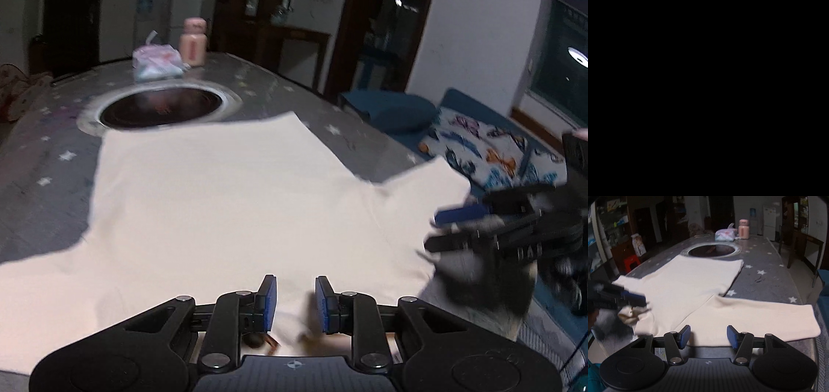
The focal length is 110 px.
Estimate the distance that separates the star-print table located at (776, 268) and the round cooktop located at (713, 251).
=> about 309 mm
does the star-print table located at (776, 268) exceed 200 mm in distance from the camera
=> yes
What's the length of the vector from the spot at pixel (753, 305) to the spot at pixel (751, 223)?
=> about 4774 mm
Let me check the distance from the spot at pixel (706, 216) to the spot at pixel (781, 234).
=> about 3103 mm
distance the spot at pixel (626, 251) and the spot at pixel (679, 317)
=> about 2367 mm
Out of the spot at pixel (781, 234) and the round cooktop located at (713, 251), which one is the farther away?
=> the spot at pixel (781, 234)
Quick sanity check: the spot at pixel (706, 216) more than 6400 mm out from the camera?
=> no
